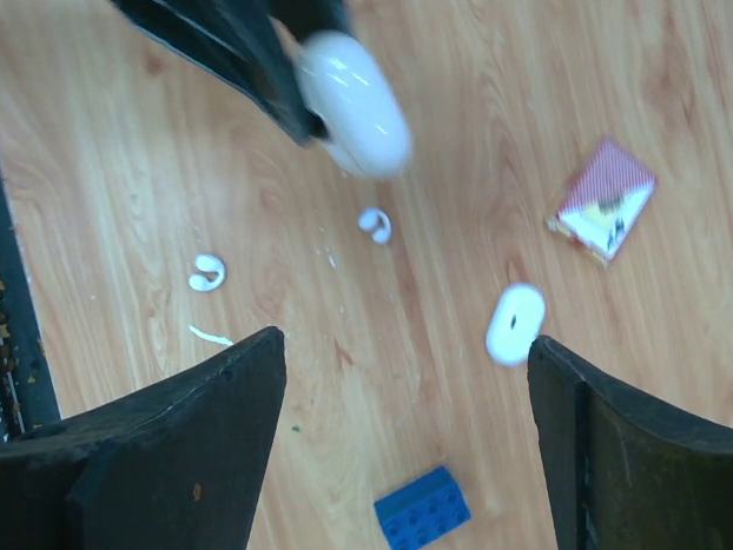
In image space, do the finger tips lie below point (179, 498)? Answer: No.
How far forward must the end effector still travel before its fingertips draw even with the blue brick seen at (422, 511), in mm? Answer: It's 24 millimetres.
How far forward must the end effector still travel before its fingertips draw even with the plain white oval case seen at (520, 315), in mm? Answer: It's 158 millimetres.
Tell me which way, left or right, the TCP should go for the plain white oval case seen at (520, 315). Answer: Easy: right.
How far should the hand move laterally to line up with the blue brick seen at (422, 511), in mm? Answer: It's 3 millimetres to the right.
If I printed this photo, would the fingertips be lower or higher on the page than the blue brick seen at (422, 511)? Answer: The fingertips are higher in the photo.
